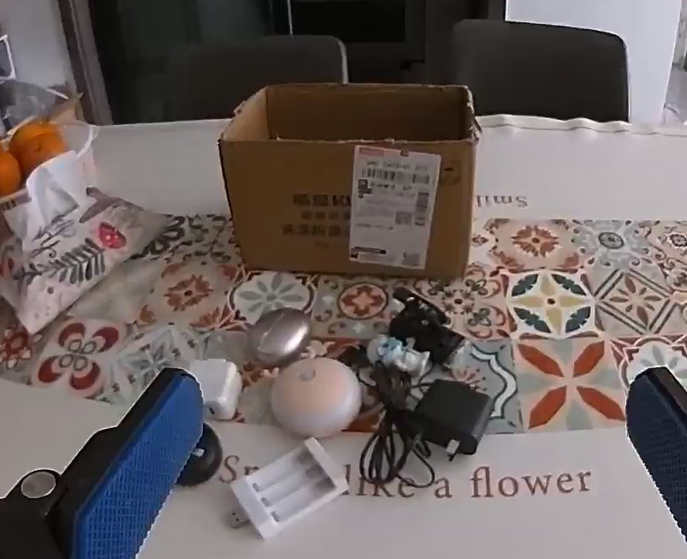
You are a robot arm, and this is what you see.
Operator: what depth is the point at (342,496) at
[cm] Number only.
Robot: 36.4
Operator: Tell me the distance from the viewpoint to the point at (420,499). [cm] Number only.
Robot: 35.7
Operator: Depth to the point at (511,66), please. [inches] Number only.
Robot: 36.9
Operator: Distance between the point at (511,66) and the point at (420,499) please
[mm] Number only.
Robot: 862
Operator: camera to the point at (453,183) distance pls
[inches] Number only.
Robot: 17.8
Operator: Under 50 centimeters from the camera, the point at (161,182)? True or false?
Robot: False
